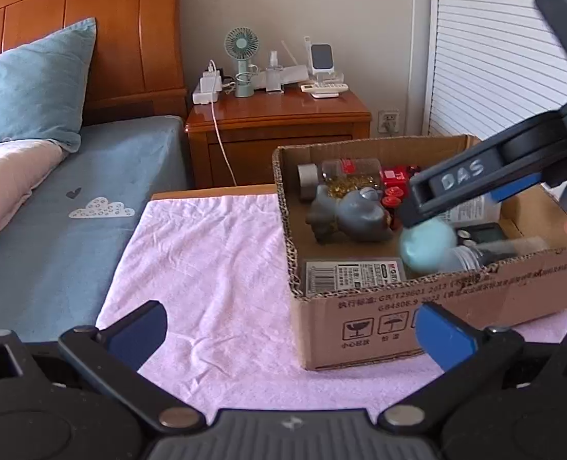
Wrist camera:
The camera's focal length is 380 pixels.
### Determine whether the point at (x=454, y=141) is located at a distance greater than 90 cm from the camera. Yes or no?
No

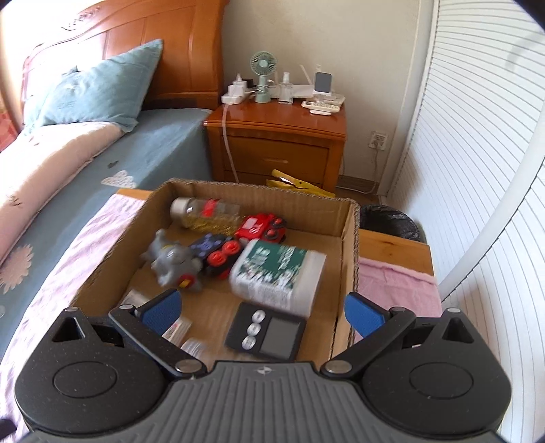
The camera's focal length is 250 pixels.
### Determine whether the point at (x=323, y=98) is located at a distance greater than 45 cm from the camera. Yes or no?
Yes

